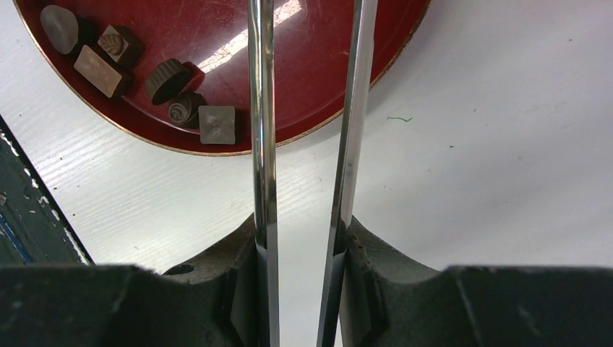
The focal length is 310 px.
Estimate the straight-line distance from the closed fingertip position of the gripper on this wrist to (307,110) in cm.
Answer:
9.8

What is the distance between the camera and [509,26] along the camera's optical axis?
0.19 metres

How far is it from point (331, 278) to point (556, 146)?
0.640 ft

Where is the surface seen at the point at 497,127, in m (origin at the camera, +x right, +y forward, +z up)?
(0.130, 0.209, 0.032)

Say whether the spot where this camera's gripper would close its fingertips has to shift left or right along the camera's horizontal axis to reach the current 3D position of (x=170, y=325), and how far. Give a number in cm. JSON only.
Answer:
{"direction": "left", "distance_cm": 1.9}

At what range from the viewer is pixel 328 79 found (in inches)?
8.57

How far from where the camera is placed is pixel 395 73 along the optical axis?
212 millimetres

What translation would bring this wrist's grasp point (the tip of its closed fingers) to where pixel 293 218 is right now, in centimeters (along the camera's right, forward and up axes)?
(-0.7, 10.1, -1.8)

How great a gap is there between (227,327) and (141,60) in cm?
23.5

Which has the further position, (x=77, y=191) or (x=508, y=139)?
(x=77, y=191)

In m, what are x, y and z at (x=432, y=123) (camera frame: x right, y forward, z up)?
(0.088, 0.216, 0.035)

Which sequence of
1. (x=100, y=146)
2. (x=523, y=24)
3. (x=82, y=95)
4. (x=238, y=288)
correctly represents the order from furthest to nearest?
(x=100, y=146) > (x=82, y=95) > (x=523, y=24) > (x=238, y=288)

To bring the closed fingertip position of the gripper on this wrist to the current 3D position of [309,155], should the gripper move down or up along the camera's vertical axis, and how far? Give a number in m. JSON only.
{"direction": "up", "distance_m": 0.031}

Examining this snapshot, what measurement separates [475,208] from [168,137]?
231mm

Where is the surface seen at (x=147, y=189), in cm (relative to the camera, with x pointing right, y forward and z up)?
(-13.6, 26.8, -1.3)

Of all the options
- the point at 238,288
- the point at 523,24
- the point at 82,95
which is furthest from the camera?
the point at 82,95

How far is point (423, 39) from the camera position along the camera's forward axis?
0.20 m

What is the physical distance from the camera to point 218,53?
8.93 inches

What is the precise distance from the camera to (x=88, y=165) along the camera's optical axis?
27.3 cm

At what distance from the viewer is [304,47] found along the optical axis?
216 mm

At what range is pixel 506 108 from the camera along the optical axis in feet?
0.67

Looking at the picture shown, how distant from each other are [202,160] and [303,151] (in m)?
0.08

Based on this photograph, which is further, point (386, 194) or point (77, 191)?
point (77, 191)

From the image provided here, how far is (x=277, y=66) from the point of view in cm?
22.2

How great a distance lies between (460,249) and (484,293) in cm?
22.6

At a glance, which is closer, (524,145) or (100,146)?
(524,145)

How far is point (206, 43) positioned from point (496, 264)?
269mm
